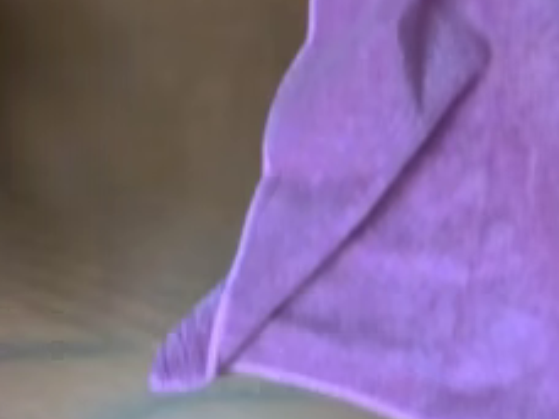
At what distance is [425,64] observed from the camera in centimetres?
33.0

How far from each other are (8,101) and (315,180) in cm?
16.4

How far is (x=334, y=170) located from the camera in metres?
0.341

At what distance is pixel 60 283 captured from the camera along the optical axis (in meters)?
0.395

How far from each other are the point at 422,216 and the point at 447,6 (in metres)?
0.091

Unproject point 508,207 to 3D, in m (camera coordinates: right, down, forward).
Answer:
(0.099, -0.001, 0.332)

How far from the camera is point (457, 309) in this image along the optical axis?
0.333 meters

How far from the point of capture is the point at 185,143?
1.279ft

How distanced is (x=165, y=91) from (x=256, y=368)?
0.138 m

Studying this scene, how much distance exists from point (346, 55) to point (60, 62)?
157 millimetres

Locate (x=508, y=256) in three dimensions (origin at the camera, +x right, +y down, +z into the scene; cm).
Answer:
(9.8, 2.0, 32.9)

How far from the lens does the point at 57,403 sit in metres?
0.384

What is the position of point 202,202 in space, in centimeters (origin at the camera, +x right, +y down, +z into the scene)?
(-3.3, -0.3, 38.2)

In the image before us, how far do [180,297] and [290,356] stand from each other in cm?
6.1

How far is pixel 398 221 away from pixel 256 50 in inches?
4.27

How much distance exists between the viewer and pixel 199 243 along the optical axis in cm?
37.8

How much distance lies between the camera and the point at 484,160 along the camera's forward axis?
0.340 metres

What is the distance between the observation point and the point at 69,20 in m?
0.419
